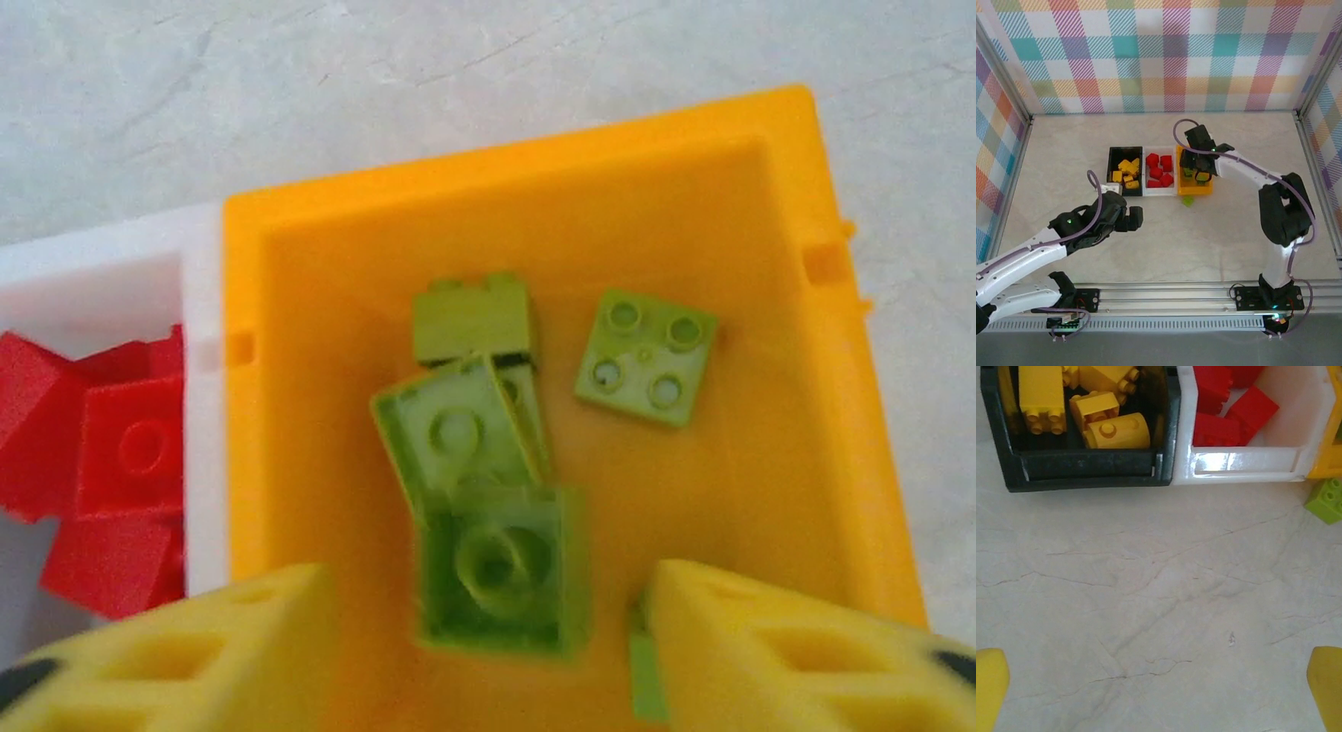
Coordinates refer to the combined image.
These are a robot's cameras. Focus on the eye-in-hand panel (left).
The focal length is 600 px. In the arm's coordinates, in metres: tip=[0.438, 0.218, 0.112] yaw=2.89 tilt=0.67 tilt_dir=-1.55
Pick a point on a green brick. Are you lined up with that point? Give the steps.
Green brick: pixel (503, 562)
Where the gripper would land if it went straight down: (532, 554)
Offset right in the picture ≈ -0.008 m
Offset up in the picture ≈ -0.002 m
Picture right, in the arm's axes = (cos(yaw), sin(yaw)) = (cos(2.89), sin(2.89)) = (-0.969, 0.249)
Picture up, in the arm's axes = (-sin(yaw), cos(yaw)) = (-0.249, -0.969)
Move = offset right * picture right + offset up * picture up = -0.008 * (-0.969, 0.249) + (-0.002) * (-0.249, -0.969) = (0.008, 0.000) m
Goal = tip + move = (0.438, 0.218) + (0.008, 0.000) = (0.446, 0.218) m
Length of the move = sqrt(0.008^2 + 0.000^2) = 0.008 m
Lined up (within 0.02 m)? 0.008 < 0.02, so yes
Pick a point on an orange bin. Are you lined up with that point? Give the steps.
Orange bin: pixel (771, 503)
Where the gripper would land if it went straight down: (532, 554)
Offset right in the picture ≈ 0.055 m
Offset up in the picture ≈ 0.011 m
Picture right, in the arm's axes = (cos(yaw), sin(yaw)) = (cos(2.89), sin(2.89)) = (-0.969, 0.249)
Picture up, in the arm's axes = (-sin(yaw), cos(yaw)) = (-0.249, -0.969)
Move = offset right * picture right + offset up * picture up = 0.055 * (-0.969, 0.249) + 0.011 * (-0.249, -0.969) = (-0.056, 0.003) m
Goal = tip + move = (0.438, 0.218) + (-0.056, 0.003) = (0.382, 0.221) m
Length of the move = sqrt((-0.056)^2 + 0.003^2) = 0.056 m
Lined up (within 0.02 m)? 0.056 >= 0.02, so no
